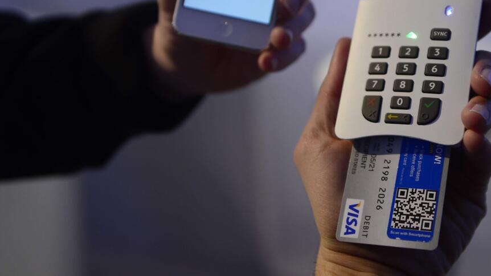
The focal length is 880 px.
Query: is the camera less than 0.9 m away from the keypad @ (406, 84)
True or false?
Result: True
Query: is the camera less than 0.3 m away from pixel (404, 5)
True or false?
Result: False
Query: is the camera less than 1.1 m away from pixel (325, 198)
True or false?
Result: True
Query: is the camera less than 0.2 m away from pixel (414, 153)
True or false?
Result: False
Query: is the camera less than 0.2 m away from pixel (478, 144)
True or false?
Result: False
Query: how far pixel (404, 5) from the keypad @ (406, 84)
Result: Roughly 4.6 cm.
